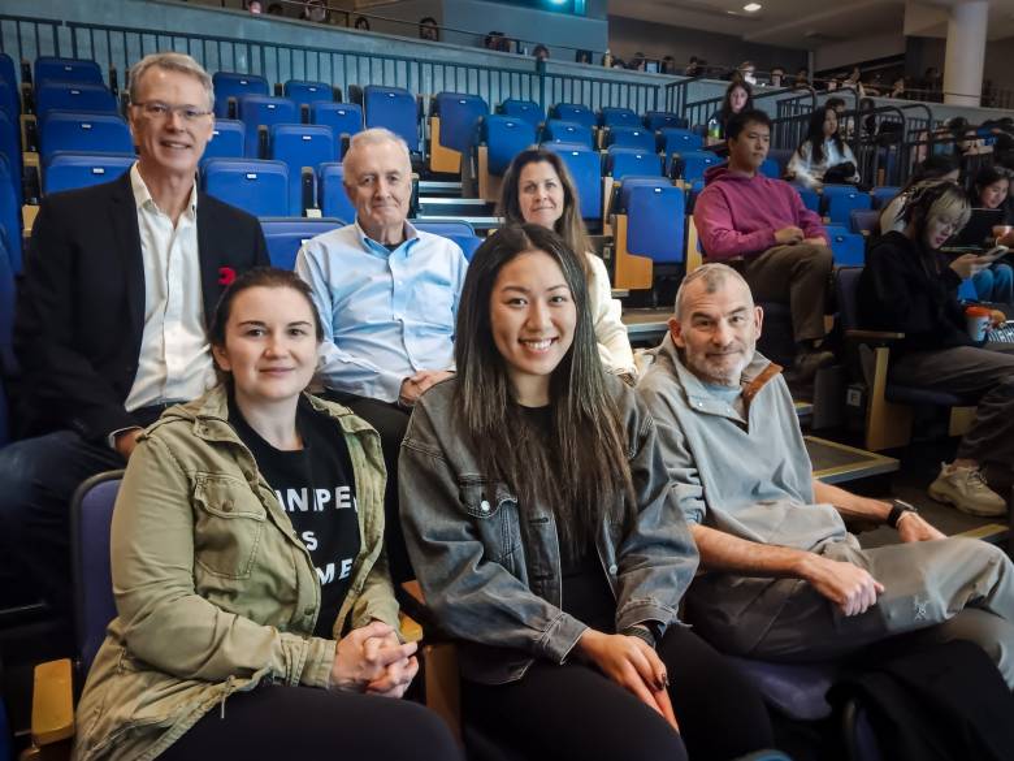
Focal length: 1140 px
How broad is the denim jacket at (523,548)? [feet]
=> about 1.6 ft
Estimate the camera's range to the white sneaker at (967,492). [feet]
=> about 10.5 ft
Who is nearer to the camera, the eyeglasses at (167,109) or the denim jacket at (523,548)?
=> the denim jacket
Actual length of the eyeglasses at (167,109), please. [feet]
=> about 0.5 ft
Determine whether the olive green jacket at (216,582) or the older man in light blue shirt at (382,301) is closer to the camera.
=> the olive green jacket
